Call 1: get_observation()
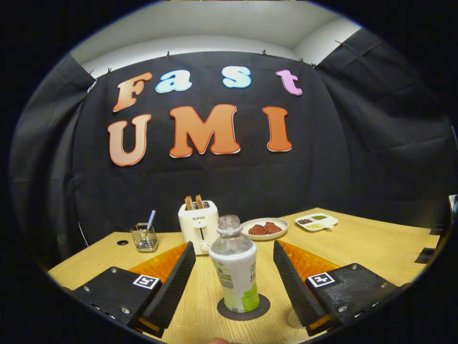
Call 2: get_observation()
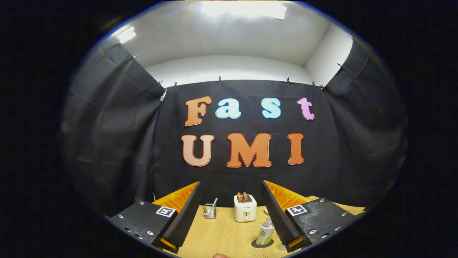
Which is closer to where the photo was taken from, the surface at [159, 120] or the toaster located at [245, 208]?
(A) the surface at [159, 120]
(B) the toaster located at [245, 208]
(B)
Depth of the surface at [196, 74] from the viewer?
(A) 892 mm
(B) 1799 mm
(B)
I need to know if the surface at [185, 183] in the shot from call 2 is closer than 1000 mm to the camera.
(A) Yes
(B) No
(A)
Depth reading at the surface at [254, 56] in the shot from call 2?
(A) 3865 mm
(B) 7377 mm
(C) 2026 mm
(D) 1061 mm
(C)
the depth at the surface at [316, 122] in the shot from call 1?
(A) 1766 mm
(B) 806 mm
(B)
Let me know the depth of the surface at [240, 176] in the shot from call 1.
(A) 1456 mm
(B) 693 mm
(B)
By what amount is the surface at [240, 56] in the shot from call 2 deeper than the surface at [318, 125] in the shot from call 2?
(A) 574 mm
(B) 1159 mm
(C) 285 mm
(B)
